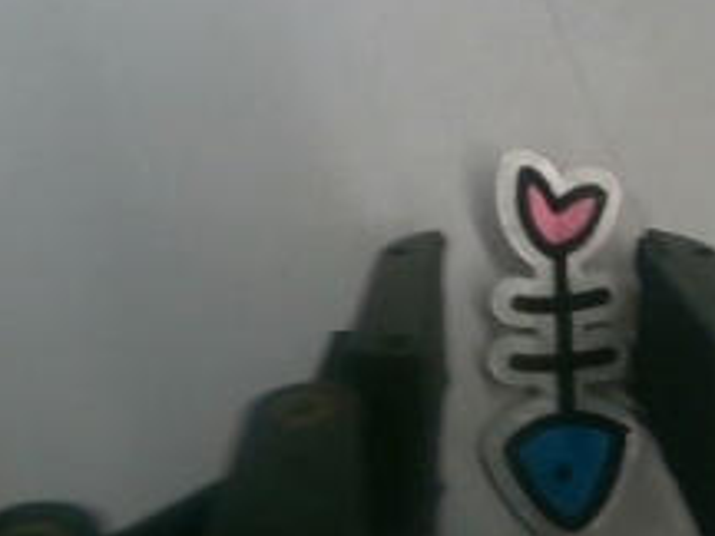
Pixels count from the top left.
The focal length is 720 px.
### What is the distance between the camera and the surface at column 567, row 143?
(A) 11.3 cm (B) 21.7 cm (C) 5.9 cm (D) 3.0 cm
A

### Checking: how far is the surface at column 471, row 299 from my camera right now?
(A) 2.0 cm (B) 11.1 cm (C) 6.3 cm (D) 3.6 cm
B

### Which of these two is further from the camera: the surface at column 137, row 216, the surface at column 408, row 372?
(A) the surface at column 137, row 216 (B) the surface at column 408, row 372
A

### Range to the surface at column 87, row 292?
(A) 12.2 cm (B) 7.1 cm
A

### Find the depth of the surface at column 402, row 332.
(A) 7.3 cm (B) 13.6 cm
A

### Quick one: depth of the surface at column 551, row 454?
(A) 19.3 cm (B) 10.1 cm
B

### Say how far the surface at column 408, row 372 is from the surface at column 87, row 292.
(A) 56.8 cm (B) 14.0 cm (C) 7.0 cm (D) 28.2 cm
C

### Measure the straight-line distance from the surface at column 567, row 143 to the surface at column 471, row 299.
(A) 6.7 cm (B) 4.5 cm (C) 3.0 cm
C

